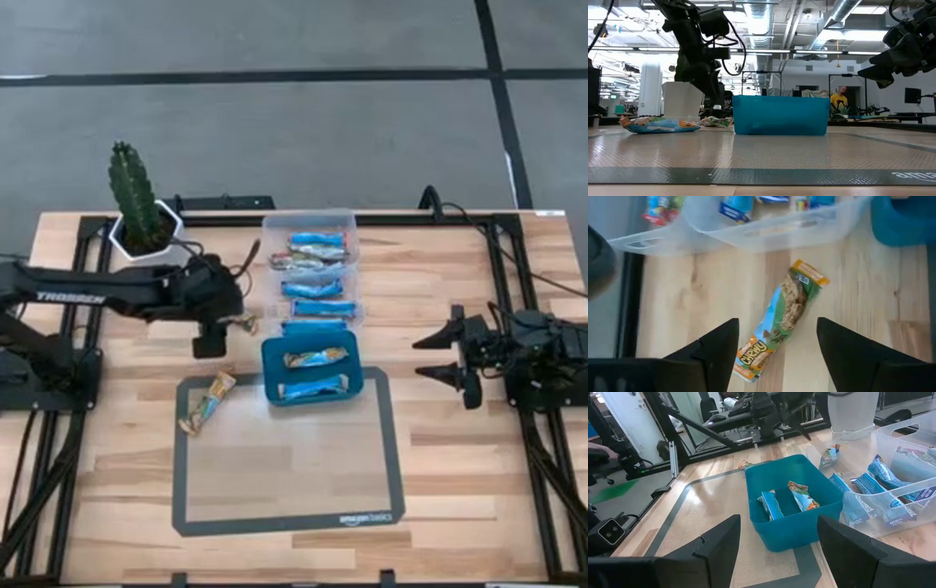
distance from camera to the spot at pixel 602,347: 26.4cm
the spot at pixel 633,249 to the loose tan bar at 779,320 dist: 18.7cm
the loose tan bar at 779,320 camera distance: 16.9cm
the spot at pixel 816,207 distance from viewpoint: 17.5cm
